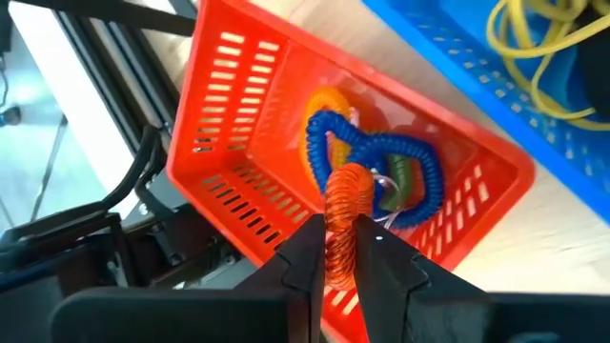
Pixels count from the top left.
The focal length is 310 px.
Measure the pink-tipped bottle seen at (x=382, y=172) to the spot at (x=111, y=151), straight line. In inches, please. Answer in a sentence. I can't spot any pink-tipped bottle.
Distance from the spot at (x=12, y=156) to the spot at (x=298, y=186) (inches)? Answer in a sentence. The Euclidean distance from the spot at (x=298, y=186) to the spot at (x=12, y=156) measures 144.3 inches.
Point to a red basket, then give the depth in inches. (x=239, y=143), 8.4 inches
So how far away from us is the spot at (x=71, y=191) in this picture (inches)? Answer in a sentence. The z-distance from the camera to the spot at (x=71, y=191) is 90.3 inches.
